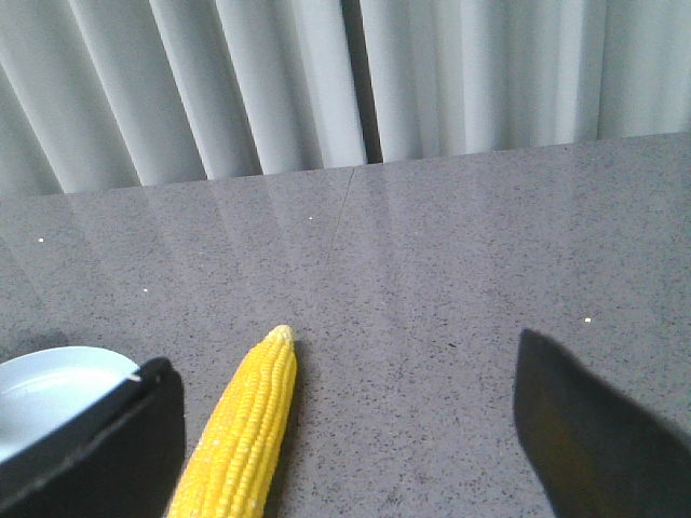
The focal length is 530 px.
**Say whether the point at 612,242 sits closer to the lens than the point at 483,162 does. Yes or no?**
Yes

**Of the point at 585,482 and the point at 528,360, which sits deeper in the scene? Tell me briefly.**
Farther: the point at 528,360

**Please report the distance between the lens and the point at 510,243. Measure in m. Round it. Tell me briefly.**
The camera is 0.52 m from the point at 510,243.

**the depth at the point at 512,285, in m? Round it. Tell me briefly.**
0.47 m or so.

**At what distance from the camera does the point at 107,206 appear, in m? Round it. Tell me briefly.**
Roughly 0.76 m from the viewpoint.

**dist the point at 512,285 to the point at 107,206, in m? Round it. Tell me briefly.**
Close to 0.57 m.

